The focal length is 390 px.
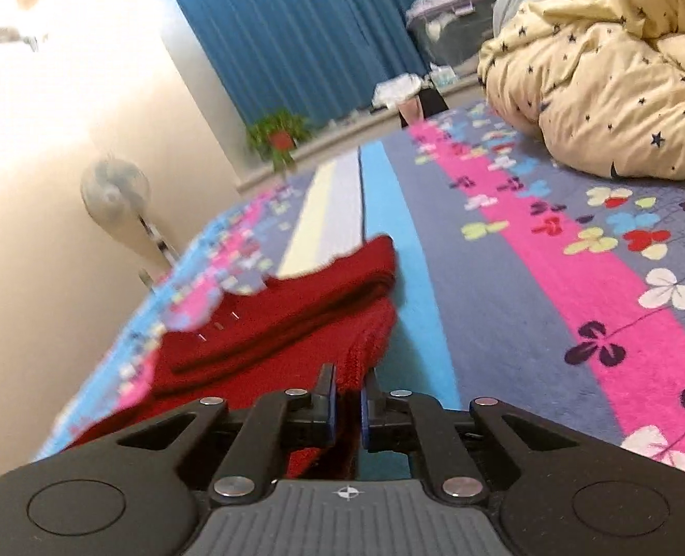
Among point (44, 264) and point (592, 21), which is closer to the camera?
point (592, 21)

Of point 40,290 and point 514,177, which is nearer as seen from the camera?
point 514,177

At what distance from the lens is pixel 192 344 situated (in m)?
0.637

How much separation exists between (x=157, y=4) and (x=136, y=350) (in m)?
2.354

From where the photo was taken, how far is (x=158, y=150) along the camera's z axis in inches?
82.83

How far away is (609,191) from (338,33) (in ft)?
7.900

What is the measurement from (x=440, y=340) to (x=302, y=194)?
1.053m

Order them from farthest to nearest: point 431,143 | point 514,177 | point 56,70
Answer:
1. point 56,70
2. point 431,143
3. point 514,177

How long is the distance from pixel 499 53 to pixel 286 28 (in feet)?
7.236

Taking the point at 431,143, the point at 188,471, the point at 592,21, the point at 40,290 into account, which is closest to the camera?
the point at 188,471

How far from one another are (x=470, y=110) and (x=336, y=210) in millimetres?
803

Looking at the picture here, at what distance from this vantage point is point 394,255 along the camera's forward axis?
2.126 feet

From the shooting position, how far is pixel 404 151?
128.3 cm

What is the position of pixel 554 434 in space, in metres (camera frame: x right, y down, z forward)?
(0.046, 0.034, 0.070)

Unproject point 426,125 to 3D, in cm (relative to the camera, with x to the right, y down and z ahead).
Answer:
(33.6, -61.5, 145.7)

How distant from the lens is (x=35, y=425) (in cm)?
122.2

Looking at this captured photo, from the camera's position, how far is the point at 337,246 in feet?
2.634

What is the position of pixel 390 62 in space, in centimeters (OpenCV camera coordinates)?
(32.6, -148.5, 236.8)

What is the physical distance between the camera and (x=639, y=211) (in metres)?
0.422

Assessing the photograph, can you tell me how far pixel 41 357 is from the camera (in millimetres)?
1389

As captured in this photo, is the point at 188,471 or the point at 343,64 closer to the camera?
the point at 188,471

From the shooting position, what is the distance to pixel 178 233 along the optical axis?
7.618 feet

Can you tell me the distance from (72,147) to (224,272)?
1.837m
